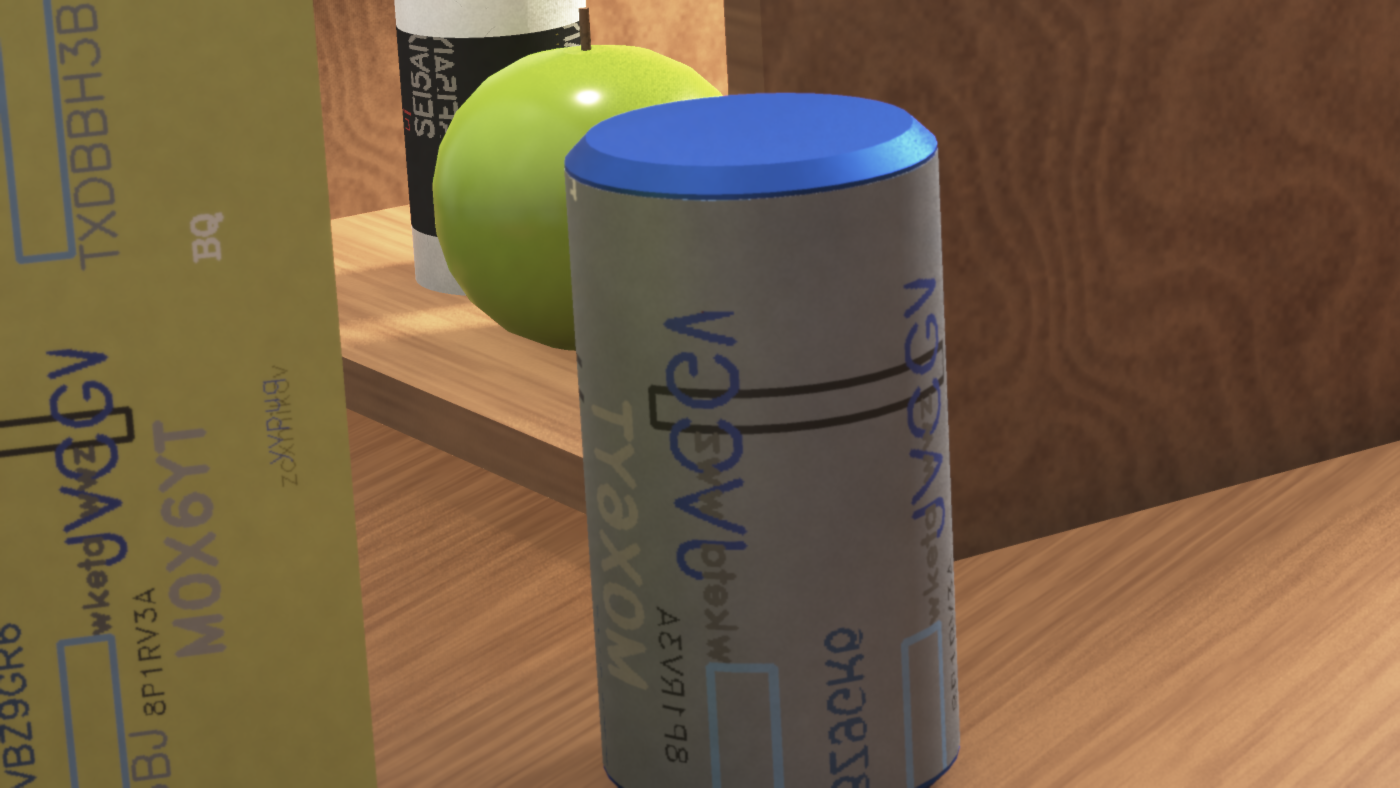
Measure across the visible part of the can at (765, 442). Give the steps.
True span ≈ 6.5 cm
Edges: (582, 450), (948, 436)
Span in pixels = √((948 − 582)² + (450 − 436)²) = 366 px
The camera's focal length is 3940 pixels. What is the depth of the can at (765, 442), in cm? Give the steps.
Depth = focal length × true span / span in pixels = 3940 × 6.5 / 366 = 70.0 cm
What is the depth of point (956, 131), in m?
0.816
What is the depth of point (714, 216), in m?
0.667
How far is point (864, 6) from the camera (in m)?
0.797
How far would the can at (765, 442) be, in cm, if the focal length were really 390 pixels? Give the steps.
Depth = focal length × true span / span in pixels = 390 × 6.5 / 366 = 6.9 cm
